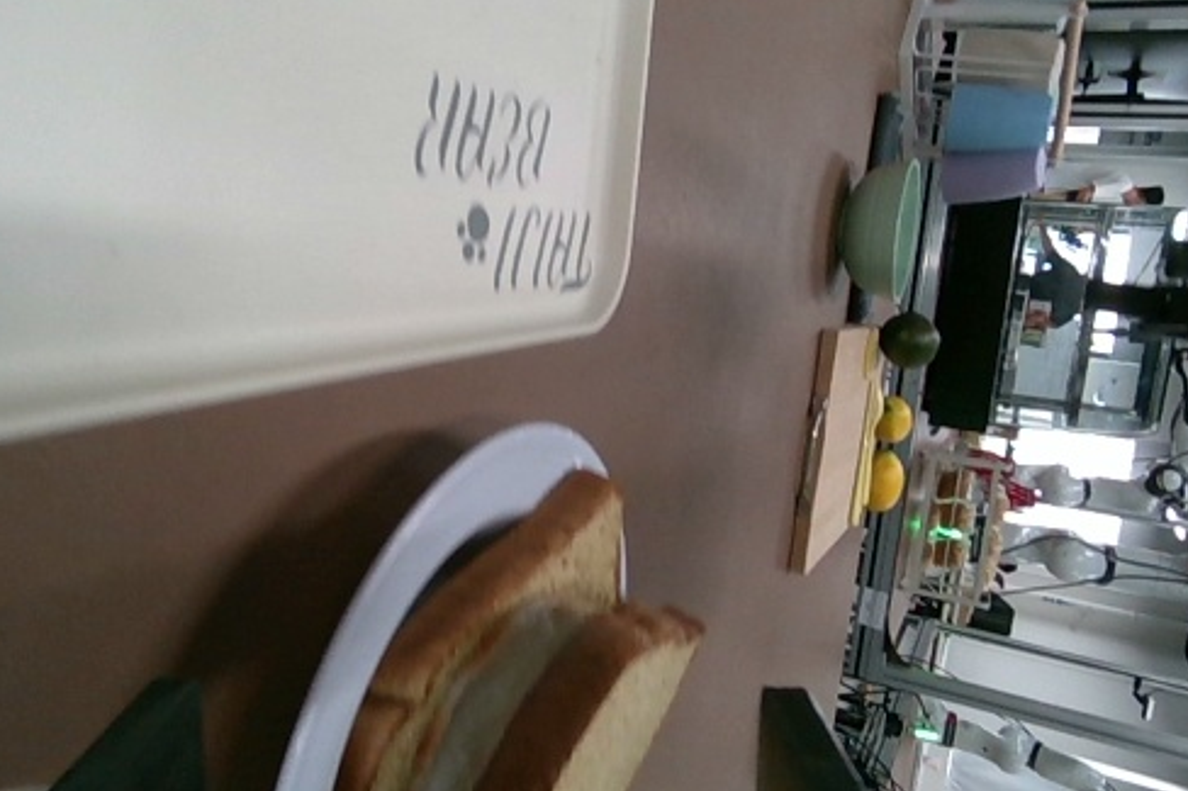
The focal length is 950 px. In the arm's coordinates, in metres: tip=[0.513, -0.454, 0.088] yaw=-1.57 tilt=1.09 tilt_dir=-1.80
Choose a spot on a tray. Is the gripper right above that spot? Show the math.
Tray: pixel (169, 98)
Spot straight below the gripper: (117, 614)
Error right in the image ≈ 0.028 m
Error up in the image ≈ 0.109 m
Image right, in the arm's axes = (cos(yaw), sin(yaw)) = (cos(-1.57), sin(-1.57)) = (0.001, -1.000)
Image up, in the arm's axes = (-sin(yaw), cos(yaw)) = (1.000, 0.001)
Move = error right · image right + error up · image up = 0.028 · (0.001, -1.000) + 0.109 · (1.000, 0.001) = (0.109, -0.028) m
Target = tip + move = (0.513, -0.454) + (0.109, -0.028) = (0.622, -0.482) m
Length of the move = √(0.109² + (-0.028)²) = 0.113 m
Lined up (within 0.02 m)? 0.113 ≥ 0.02, so no
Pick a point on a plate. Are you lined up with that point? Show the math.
Plate: pixel (510, 470)
Spot straight below the gripper: (117, 614)
Error right in the image ≈ 0.119 m
Error up in the image ≈ -0.003 m
Image right, in the arm's axes = (cos(yaw), sin(yaw)) = (cos(-1.57), sin(-1.57)) = (0.001, -1.000)
Image up, in the arm's axes = (-sin(yaw), cos(yaw)) = (1.000, 0.001)
Move = error right · image right + error up · image up = 0.119 · (0.001, -1.000) + (-0.003) · (1.000, 0.001) = (-0.003, -0.119) m
Target = tip + move = (0.513, -0.454) + (-0.003, -0.119) = (0.510, -0.573) m
Length of the move = √((-0.003)² + (-0.119)²) = 0.119 m
Lined up (within 0.02 m)? 0.119 ≥ 0.02, so no
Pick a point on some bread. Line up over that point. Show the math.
Bread: pixel (558, 561)
Spot straight below the gripper: (117, 614)
Error right in the image ≈ 0.131 m
Error up in the image ≈ -0.037 m (measured parallel to the ground, though from here the point appears above the landing spot)
Image right, in the arm's axes = (cos(yaw), sin(yaw)) = (cos(-1.57), sin(-1.57)) = (0.001, -1.000)
Image up, in the arm's axes = (-sin(yaw), cos(yaw)) = (1.000, 0.001)
Move = error right · image right + error up · image up = 0.131 · (0.001, -1.000) + (-0.037) · (1.000, 0.001) = (-0.037, -0.131) m
Target = tip + move = (0.513, -0.454) + (-0.037, -0.131) = (0.476, -0.585) m
Length of the move = √((-0.037)² + (-0.131)²) = 0.136 m
Already lined up (within 0.02 m)? 0.136 ≥ 0.02, so no
